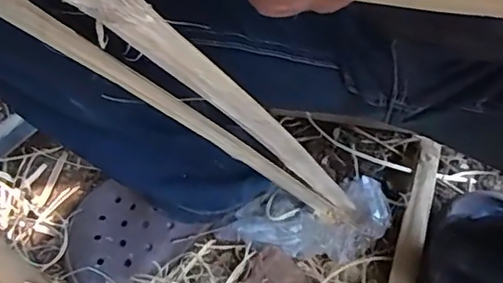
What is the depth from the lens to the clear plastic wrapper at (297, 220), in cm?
53.3
